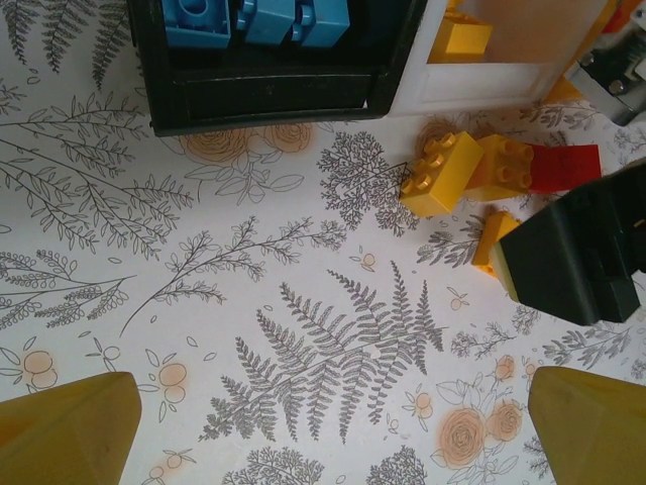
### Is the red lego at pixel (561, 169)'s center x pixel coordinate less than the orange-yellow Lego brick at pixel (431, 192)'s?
no

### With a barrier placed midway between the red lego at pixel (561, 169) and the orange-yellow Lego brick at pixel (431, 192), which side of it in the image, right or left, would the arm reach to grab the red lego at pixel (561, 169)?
right

